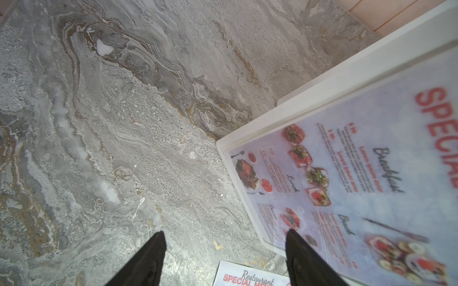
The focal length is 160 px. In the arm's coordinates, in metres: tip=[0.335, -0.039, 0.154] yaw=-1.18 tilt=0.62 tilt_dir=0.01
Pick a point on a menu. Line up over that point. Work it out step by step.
Menu: pixel (350, 177)
Going straight down, the gripper lands at: (200, 194)
Offset right in the image ~ 0.084 m
Offset up in the image ~ 0.031 m
Image right, in the arm's axes = (cos(yaw), sin(yaw)) = (cos(-1.18), sin(-1.18)) = (0.381, -0.925)
Image up, in the arm's axes = (-sin(yaw), cos(yaw)) = (0.925, 0.381)
Move = offset right * image right + offset up * image up = 0.084 * (0.381, -0.925) + 0.031 * (0.925, 0.381) = (0.061, -0.066) m
Goal = tip + move = (0.335, -0.039) + (0.061, -0.066) = (0.396, -0.105) m
Length of the move = sqrt(0.061**2 + (-0.066)**2) = 0.090 m
Lined up before moving (within 0.02 m)? 0.090 >= 0.02, so no
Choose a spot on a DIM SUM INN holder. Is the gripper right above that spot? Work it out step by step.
DIM SUM INN holder: pixel (414, 43)
Going straight down, the gripper lands at: (200, 194)
Offset right in the image ~ 0.073 m
Offset up in the image ~ 0.089 m
Image right, in the arm's axes = (cos(yaw), sin(yaw)) = (cos(-1.18), sin(-1.18)) = (0.381, -0.925)
Image up, in the arm's axes = (-sin(yaw), cos(yaw)) = (0.925, 0.381)
Move = offset right * image right + offset up * image up = 0.073 * (0.381, -0.925) + 0.089 * (0.925, 0.381) = (0.110, -0.034) m
Goal = tip + move = (0.335, -0.039) + (0.110, -0.034) = (0.445, -0.073) m
Length of the move = sqrt(0.110**2 + (-0.034)**2) = 0.115 m
Lined up (within 0.02 m)? 0.115 >= 0.02, so no
